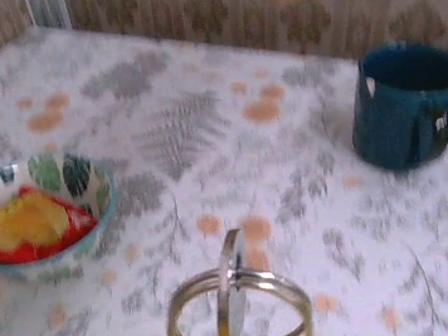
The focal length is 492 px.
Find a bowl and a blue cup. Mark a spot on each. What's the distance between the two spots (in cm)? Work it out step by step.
Bowl: pixel (79, 189), depth ≈ 40.6 cm
Blue cup: pixel (406, 107), depth ≈ 38.9 cm
Gap in the image plane ≈ 27.3 cm
Depth gap = 40.6 − 38.9 = 1.7 cm
Distance = √(gap in the image plane² + depth gap²) = √(27.3² + 1.7²) = 27.4 cm
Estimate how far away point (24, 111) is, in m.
0.56
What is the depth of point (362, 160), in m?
0.46
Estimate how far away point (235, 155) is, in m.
0.48
